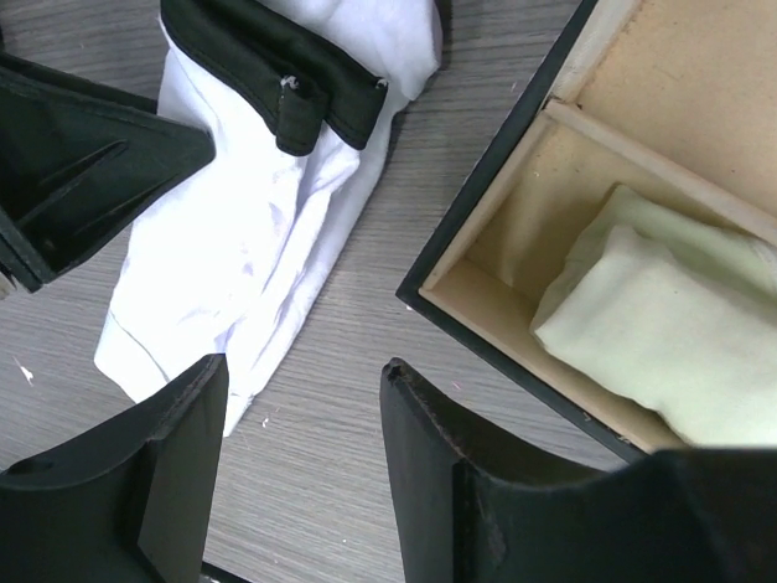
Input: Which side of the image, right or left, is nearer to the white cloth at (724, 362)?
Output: right
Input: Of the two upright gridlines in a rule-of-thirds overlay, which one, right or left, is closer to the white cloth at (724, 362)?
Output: right
